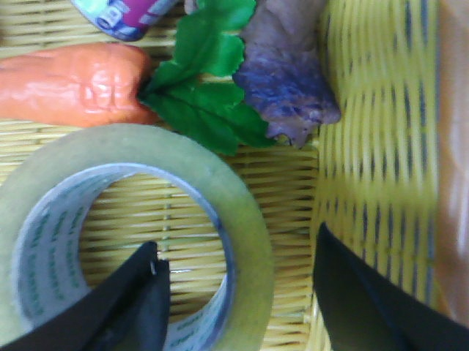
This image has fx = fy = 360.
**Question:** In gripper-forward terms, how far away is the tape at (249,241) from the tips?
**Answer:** 1.5 centimeters

